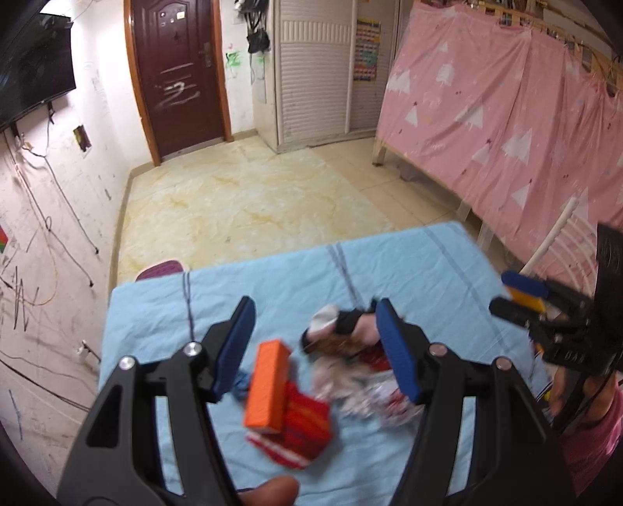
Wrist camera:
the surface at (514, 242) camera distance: 1.04m
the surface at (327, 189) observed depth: 1.70m
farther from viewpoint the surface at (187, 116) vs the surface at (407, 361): the surface at (187, 116)
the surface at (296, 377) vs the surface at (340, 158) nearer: the surface at (296, 377)
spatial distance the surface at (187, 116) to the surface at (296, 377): 2.51m
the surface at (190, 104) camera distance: 1.81m
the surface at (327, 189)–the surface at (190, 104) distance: 1.63m
